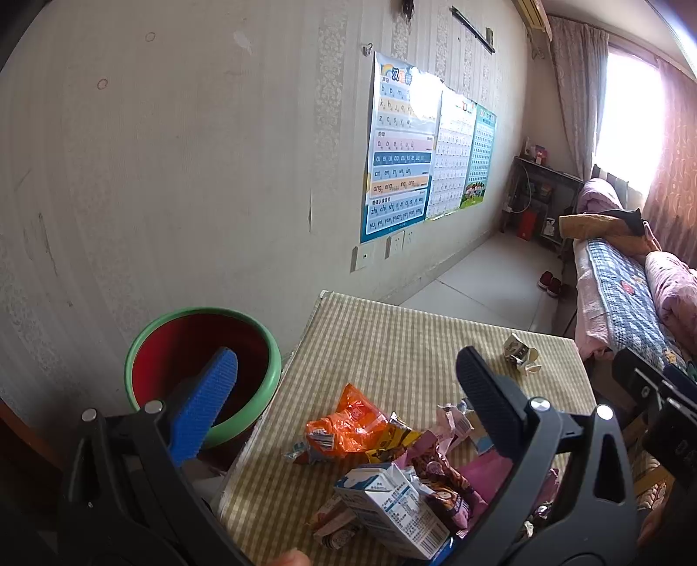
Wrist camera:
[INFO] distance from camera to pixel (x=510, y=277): 152.5 cm
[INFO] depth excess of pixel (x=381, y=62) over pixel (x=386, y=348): 15.6 cm
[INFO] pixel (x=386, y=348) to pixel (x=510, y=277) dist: 150.6 cm
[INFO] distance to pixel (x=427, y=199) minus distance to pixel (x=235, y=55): 69.9 cm
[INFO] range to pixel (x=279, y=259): 64.9 cm
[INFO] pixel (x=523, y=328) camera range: 110.3 cm
